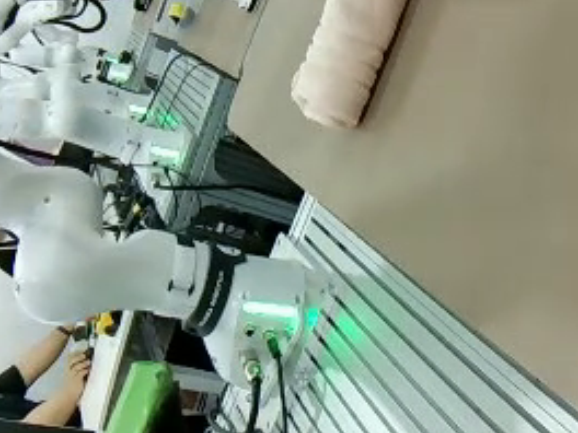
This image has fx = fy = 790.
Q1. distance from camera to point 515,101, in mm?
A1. Approximately 541 mm

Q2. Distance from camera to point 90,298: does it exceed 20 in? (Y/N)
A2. Y

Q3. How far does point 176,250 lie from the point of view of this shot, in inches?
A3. Approximately 41.8 in

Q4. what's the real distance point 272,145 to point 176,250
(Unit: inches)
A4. Approximately 7.7 in

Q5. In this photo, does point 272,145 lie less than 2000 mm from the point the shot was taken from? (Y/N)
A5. Y

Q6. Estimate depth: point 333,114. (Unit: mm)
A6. Approximately 751 mm

